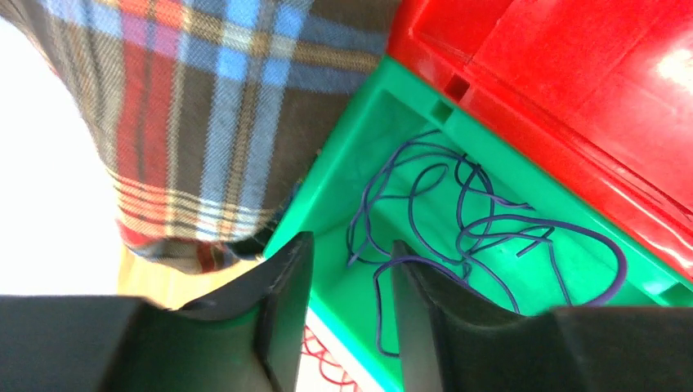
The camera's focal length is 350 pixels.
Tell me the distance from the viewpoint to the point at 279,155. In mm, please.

117 millimeters, roughly.

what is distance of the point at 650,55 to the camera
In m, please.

Maybe 0.146 meters.

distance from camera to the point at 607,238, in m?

About 0.104 meters from the camera.

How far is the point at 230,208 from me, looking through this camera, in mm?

I'd say 123 millimeters.

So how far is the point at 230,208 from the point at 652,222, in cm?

Roughly 12.9 centimeters in a straight line.

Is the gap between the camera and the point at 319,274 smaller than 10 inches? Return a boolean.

True

